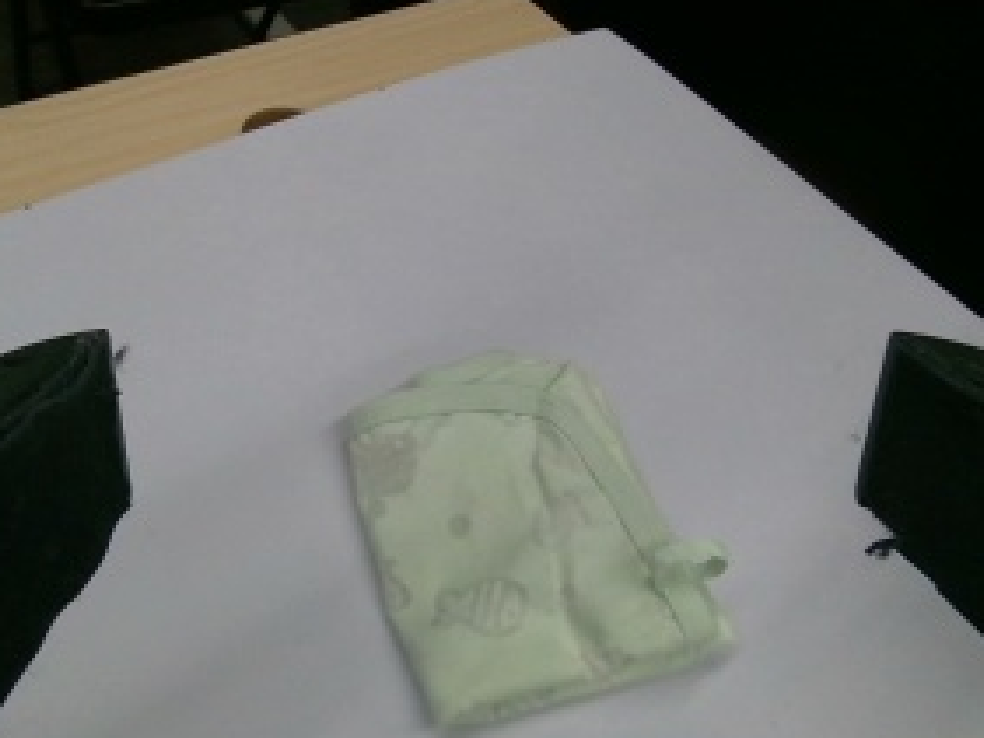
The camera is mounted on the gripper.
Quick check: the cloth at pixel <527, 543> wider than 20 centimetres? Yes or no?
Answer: No
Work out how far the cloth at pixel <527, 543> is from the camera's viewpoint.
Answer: 0.273 metres
